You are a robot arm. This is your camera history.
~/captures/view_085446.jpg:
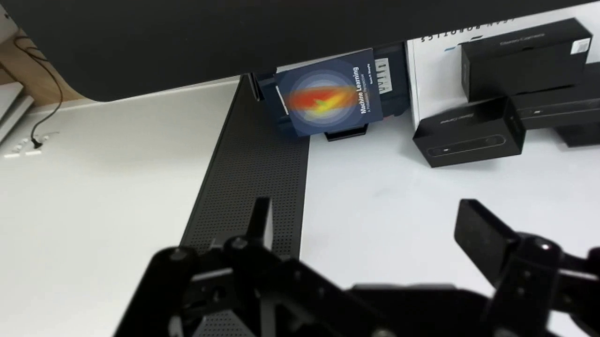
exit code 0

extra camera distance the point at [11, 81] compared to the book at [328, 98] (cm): 65.8
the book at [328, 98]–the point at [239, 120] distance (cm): 42.2
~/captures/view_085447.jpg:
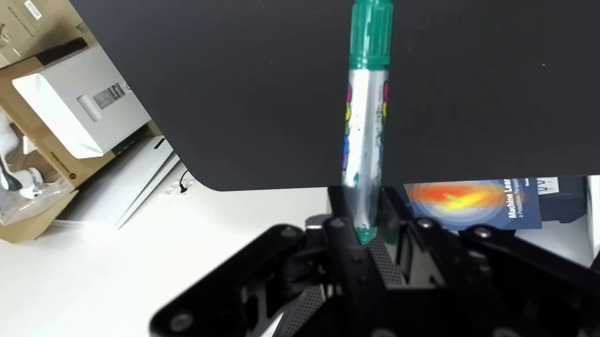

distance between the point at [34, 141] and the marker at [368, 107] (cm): 175.2
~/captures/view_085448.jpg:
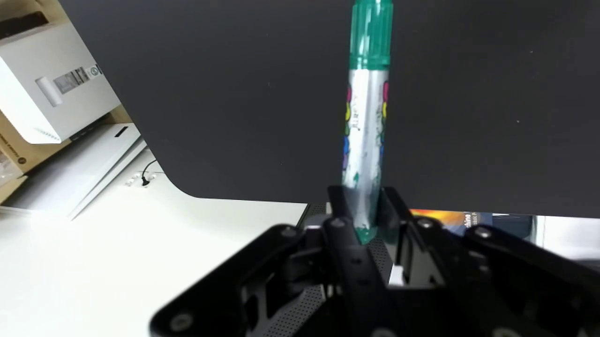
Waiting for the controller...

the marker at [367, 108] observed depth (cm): 15.6
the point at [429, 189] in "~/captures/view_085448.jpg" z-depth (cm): 43.5
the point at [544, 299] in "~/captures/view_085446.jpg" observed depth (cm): 8.3
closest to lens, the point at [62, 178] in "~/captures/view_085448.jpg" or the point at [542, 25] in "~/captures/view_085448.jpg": point at [542, 25] in "~/captures/view_085448.jpg"
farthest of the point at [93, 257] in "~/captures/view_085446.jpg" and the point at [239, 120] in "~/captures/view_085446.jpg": point at [239, 120] in "~/captures/view_085446.jpg"
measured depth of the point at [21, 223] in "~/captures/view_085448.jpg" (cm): 153.2
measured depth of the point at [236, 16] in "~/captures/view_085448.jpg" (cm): 38.8
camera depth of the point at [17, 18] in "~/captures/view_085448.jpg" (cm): 143.0
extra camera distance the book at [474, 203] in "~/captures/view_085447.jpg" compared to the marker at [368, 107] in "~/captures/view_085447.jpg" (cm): 54.9
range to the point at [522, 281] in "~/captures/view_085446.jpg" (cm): 9.0
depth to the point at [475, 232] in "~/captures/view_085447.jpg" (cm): 12.0
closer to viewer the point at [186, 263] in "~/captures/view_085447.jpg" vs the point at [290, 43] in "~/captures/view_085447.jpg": point at [290, 43] in "~/captures/view_085447.jpg"
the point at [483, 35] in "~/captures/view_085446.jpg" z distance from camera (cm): 69.8
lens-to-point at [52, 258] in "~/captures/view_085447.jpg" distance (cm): 158.6
